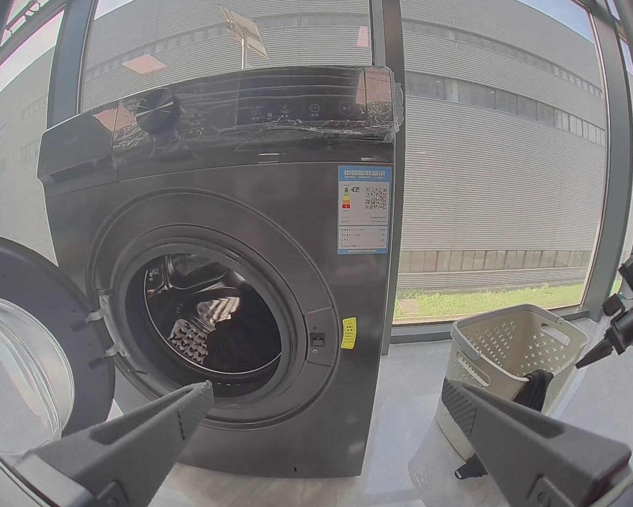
[request] Which lies at a shorter distance from the camera: the drum at x=232, y=334 or point x=409, y=378?
A) point x=409, y=378
B) the drum at x=232, y=334
[reply] B)
[request] Which lies at a shorter distance from the camera: point x=457, y=127 or point x=308, y=321?
A) point x=308, y=321
B) point x=457, y=127
[reply] A)
[request] Which lies at a shorter distance from the camera: point x=483, y=123 or point x=348, y=445?
A) point x=348, y=445
B) point x=483, y=123
[reply] A)
[request] Which lies at a shorter distance from the camera: point x=254, y=483 or point x=273, y=169?
A) point x=254, y=483
B) point x=273, y=169
[reply] B)
